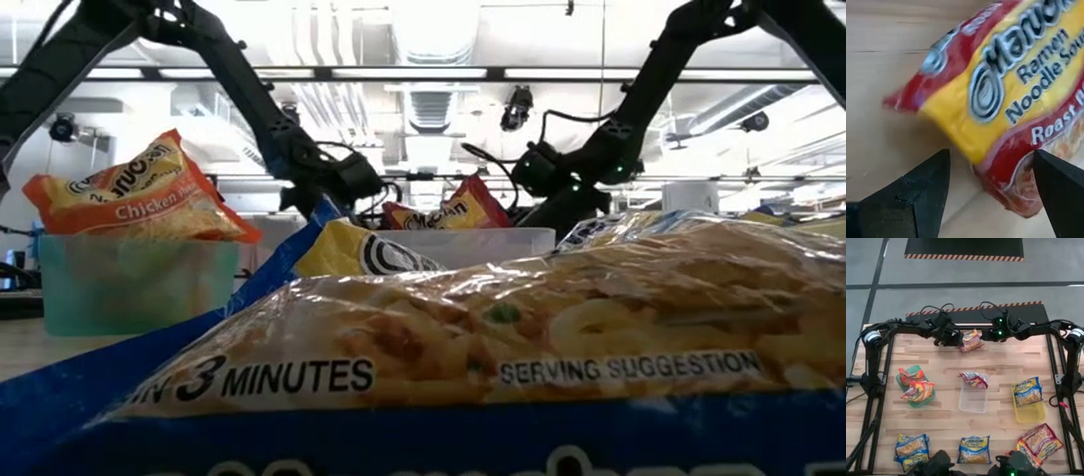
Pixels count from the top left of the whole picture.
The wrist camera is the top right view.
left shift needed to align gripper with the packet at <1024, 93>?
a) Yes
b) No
b
